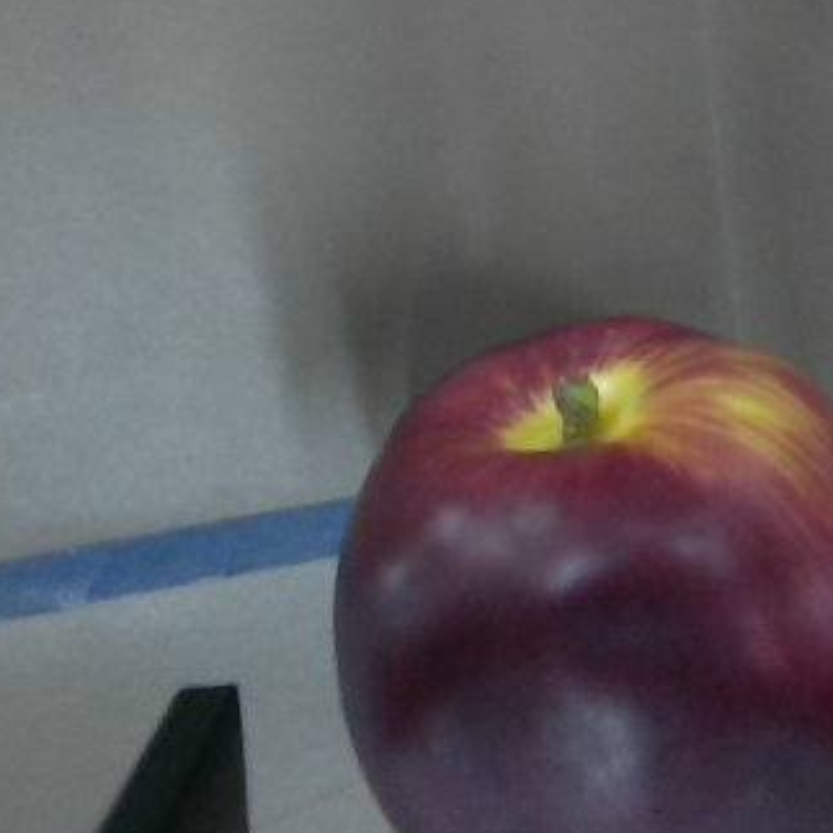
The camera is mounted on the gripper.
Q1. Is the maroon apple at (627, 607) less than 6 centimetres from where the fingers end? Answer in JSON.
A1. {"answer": true}

